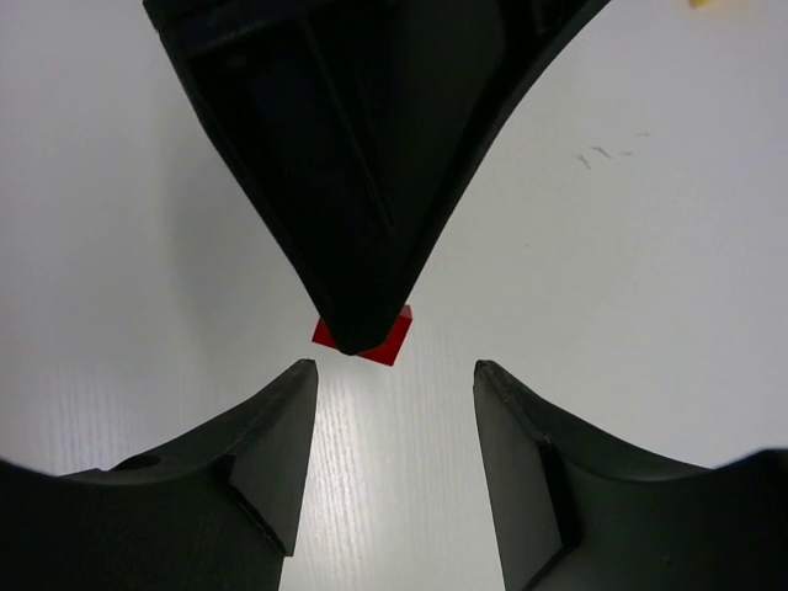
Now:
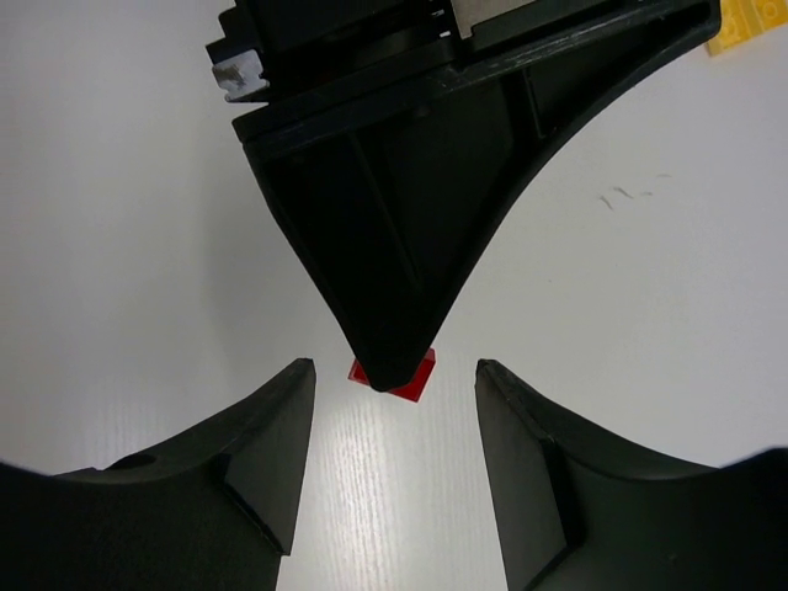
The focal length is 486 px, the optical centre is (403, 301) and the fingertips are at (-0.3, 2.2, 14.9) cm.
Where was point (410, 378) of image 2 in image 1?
[383, 339]
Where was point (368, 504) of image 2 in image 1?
[340, 480]
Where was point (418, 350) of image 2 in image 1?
[391, 305]
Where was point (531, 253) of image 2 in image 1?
[507, 215]
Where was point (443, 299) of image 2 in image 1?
[421, 246]
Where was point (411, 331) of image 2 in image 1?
[384, 284]
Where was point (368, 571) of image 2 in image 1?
[341, 549]
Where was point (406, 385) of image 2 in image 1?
[379, 347]
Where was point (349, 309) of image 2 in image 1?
[309, 257]
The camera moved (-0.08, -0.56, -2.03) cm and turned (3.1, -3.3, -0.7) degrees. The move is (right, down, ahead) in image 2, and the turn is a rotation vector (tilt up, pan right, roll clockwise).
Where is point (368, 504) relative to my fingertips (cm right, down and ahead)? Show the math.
Same point in image 1: (340, 480)
Lens distortion: small
Corrected for the turn = (340, 480) rotated by (-3.1, 3.3, 0.7) degrees = (365, 509)
Disparity in y = 509 - 504 = 5 px, too small to triangulate
Estimated depth ~ 33.3 cm
Right of the camera = (x - centre x) * depth / focal length = (368 - 403) * 33.3 / 486 = -2.4 cm
Down from the camera = (y - centre y) * depth / focal length = (504 - 301) * 33.3 / 486 = 13.9 cm
From the fingertips = (right, down, depth) - fingertips = (-2.4, 13.9, 33.3) - (-0.3, 2.2, 14.9) = (-2.1, 11.7, 18.4) cm
Would closing now pinch that exact spot? no
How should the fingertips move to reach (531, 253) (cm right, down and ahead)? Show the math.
Same point in image 1: (507, 215)
Lens distortion: small
Corrected for the turn = (507, 215) rotated by (-3.1, 3.3, 0.7) degrees = (537, 242)
Disparity in y = 242 - 253 = -11 px
Pixels from centre = 242 - 301 = -59 px
Depth = (focal length * move down - pixels from centre * move ahead) / disparity = (486 * (-0.56) - (-59) * (-2.03)) / (-11) = (-272.16 - 119.77) / (-11) = -391.93 / (-11) = 35.6 cm
Right of the camera = (x - centre x) * depth / focal length = (531 - 403) * 35.6 / 486 = 9.4 cm
Down from the camera = (y - centre y) * depth / focal length = (253 - 301) * 35.6 / 486 = -3.5 cm
From the fingertips = (right, down, depth) - fingertips = (9.4, -3.5, 35.6) - (-0.3, 2.2, 14.9) = (9.7, -5.7, 20.7) cm
Would closing now pinch that exact spot? no
